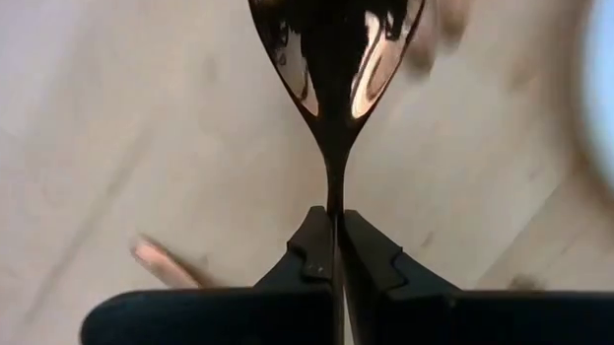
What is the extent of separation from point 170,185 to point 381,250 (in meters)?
0.123

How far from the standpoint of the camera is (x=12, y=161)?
160mm

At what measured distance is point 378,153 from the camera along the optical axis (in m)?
0.161

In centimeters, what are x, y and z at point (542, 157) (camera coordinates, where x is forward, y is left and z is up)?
(16.2, -12.2, 0.8)

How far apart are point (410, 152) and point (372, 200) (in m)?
0.031

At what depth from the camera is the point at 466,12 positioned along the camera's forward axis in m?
0.153

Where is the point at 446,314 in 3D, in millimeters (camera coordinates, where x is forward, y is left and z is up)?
(42, -19, -19)

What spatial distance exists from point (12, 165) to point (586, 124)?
28.8 centimetres

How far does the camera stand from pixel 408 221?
16.5 cm

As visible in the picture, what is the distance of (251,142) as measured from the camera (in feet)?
0.524

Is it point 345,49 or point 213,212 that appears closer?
point 345,49

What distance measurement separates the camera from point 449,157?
0.162m

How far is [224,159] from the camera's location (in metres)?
0.161

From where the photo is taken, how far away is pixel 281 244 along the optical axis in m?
0.166

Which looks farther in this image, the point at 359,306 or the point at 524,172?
the point at 524,172

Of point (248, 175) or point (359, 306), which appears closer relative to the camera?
point (359, 306)

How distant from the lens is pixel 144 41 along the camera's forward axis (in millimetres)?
154

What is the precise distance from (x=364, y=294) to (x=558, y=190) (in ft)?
0.488

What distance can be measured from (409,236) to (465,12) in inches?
4.50

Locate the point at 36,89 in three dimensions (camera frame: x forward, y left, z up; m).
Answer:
(0.156, 0.131, 0.040)

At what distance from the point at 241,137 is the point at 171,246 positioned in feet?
0.223
